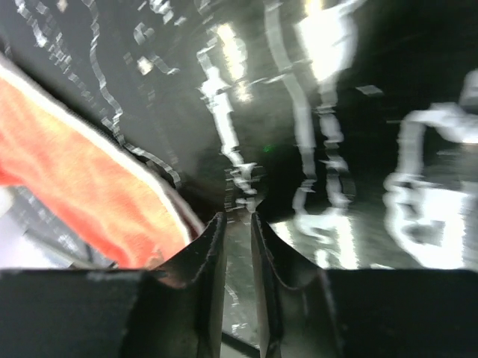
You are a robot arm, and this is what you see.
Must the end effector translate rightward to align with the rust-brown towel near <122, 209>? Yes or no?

No.

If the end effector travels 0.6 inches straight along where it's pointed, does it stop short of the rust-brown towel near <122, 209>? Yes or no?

Yes.

